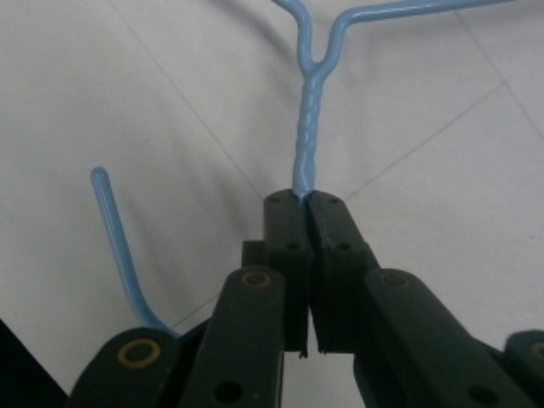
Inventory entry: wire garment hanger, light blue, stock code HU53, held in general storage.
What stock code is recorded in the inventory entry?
The recorded stock code is HU53.
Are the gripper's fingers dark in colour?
Yes, the gripper's fingers are dark in colour.
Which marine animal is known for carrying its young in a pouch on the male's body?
The seahorse
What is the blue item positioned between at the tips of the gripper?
Between the two gripper fingers
What's the camera depth reading for the spot at pixel (36,63)? Answer in a sentence.
The camera is 5.1 inches from the spot at pixel (36,63).
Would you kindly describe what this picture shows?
The picture shows a dark robotic gripper with its fingertips at the twisted neck of a light-blue wire hanger, against a pale surface marked with thin lines.
